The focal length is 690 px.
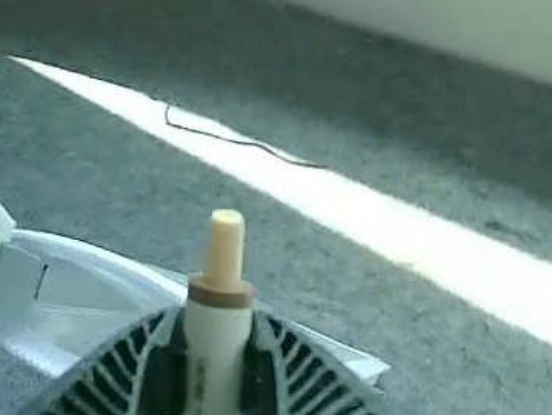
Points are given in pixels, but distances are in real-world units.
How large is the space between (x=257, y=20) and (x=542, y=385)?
0.360 m

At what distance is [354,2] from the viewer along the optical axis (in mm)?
557

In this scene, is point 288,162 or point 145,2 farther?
point 145,2

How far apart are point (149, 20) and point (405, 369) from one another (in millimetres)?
370

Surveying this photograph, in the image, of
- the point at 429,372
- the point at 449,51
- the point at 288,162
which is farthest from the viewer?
the point at 449,51

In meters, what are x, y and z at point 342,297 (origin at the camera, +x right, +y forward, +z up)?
(0.040, 0.421, -0.054)

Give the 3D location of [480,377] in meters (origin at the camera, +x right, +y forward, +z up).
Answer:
(0.112, 0.385, -0.093)

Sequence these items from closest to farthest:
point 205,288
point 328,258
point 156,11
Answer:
point 205,288, point 328,258, point 156,11

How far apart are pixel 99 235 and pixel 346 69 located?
228mm

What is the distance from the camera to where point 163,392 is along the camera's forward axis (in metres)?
0.115

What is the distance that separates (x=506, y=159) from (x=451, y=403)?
0.180 m

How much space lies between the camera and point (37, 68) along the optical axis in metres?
0.570

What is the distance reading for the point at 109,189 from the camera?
1.596 ft

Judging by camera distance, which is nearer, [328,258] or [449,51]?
[328,258]

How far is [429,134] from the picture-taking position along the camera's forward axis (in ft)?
1.616

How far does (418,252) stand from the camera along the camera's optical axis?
43.6 cm

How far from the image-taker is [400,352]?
0.397 metres

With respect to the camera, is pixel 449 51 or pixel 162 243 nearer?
pixel 162 243

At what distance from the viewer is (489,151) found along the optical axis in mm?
479

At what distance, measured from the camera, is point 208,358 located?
0.119 metres

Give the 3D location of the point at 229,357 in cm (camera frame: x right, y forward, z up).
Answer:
(-0.8, 11.9, -2.6)

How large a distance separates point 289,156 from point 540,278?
0.598 feet

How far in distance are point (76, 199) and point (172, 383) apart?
0.388m
